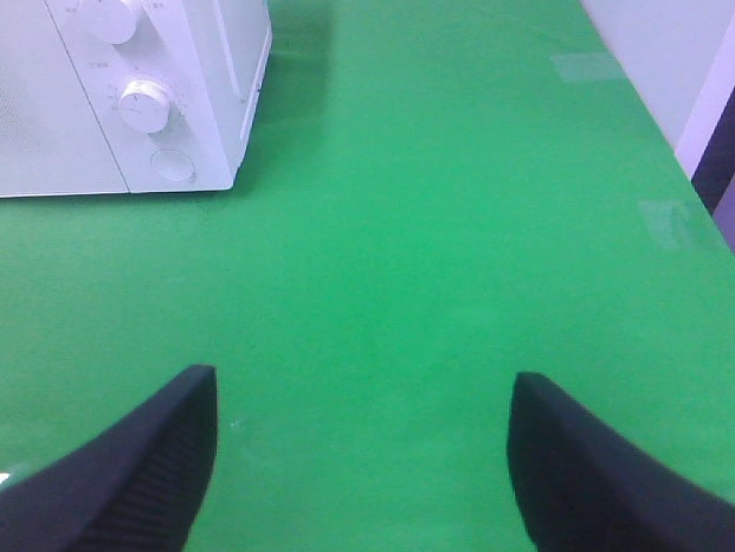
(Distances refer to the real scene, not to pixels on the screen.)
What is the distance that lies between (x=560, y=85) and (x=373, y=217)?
10.78 inches

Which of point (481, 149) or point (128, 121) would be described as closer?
point (128, 121)

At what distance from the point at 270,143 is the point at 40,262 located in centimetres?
23.0

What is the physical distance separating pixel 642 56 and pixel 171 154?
1.552 ft

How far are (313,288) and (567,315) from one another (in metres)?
0.191

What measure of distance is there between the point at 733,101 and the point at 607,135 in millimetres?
103

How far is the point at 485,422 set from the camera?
38.2cm

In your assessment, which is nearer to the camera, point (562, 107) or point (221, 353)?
point (221, 353)

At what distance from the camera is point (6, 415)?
0.406m

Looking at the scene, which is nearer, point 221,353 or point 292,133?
point 221,353

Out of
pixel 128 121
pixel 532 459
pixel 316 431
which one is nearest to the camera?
pixel 532 459

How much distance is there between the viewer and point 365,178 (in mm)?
544

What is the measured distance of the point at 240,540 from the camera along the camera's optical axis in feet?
1.133

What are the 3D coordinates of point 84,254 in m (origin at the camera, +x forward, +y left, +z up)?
(0.500, 0.237, 0.019)

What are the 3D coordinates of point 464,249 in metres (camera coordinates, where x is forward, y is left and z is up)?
(0.480, -0.079, 0.022)

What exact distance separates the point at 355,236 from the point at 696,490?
16.55 inches

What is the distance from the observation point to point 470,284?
0.455 metres

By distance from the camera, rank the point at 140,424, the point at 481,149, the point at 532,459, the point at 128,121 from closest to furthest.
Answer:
the point at 140,424, the point at 532,459, the point at 128,121, the point at 481,149

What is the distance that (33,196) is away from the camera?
1.807 ft

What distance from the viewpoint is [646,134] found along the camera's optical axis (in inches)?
22.14

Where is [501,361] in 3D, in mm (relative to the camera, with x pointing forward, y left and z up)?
(410, -92, -59)

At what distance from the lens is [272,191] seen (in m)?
0.539

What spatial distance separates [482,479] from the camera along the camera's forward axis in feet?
1.180
